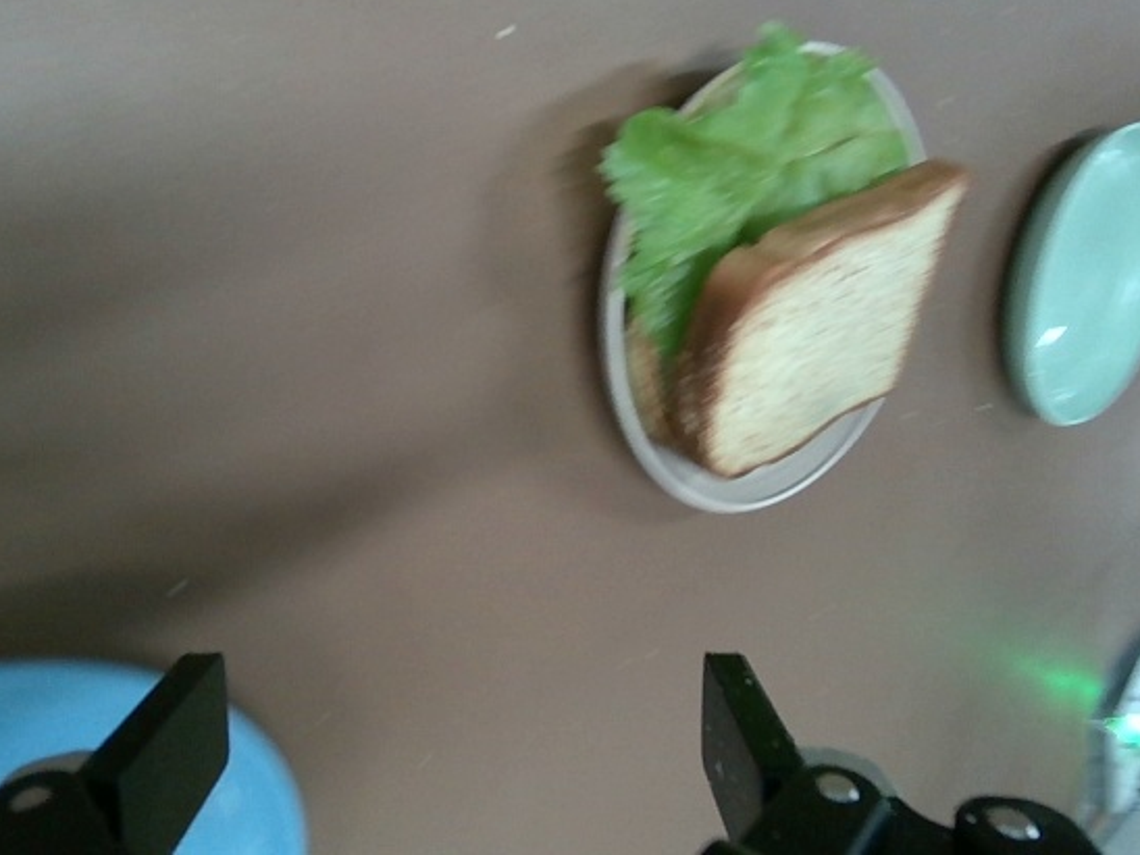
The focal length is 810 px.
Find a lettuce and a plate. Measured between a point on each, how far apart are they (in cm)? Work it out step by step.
Lettuce: pixel (806, 136), depth ≈ 31.0 cm
Plate: pixel (1091, 267), depth ≈ 54.2 cm
Offset in the image plane ≈ 27.9 cm
Depth offset = 54.2 − 31.0 = 23.2 cm
Distance = √(offset in the image plane² + depth offset²) = √(27.9² + 23.2²) = 36.3 cm
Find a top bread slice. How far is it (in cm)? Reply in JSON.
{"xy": [806, 315], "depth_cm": 29.7}
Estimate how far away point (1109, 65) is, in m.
0.51
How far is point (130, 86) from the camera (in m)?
0.21
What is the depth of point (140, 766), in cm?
11.6
